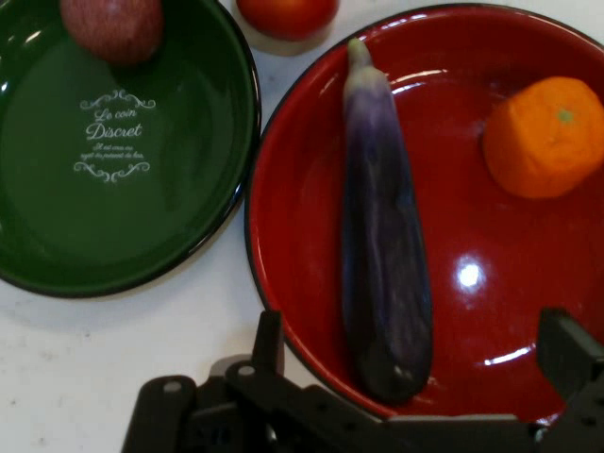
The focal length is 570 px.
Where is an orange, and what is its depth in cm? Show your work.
Pixel: (545, 138)
Opposite edges: (518, 93), (575, 186)
Span in the image = sqrt((575 - 518)^2 + (186 - 93)^2) = 109 px
True span ≈ 6.2 cm
Depth = focal length * true span / span in the image = 570 * 6.2 / 109 = 32.4 cm
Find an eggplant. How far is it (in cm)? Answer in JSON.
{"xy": [381, 256], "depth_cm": 30.4}
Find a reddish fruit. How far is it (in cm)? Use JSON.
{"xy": [111, 27], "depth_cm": 35.0}
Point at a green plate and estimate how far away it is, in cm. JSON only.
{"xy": [113, 227], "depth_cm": 38.4}
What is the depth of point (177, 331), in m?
0.368
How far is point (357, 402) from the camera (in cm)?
31.1
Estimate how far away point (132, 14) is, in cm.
35.1
